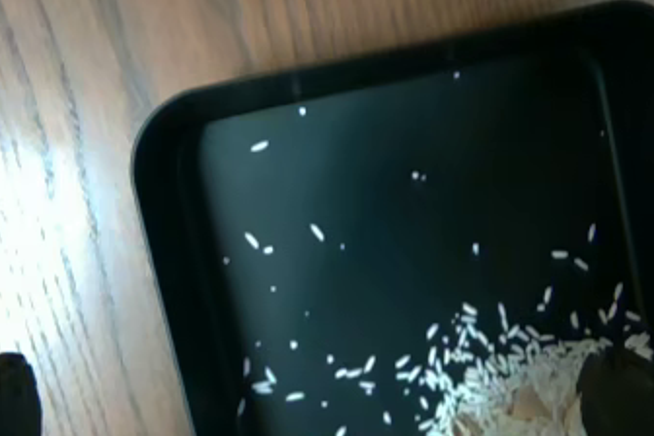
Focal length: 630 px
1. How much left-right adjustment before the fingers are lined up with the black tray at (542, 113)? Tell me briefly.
Probably 9.1 centimetres to the right.
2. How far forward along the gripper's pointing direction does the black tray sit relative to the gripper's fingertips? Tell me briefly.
Around 15.5 centimetres to go.
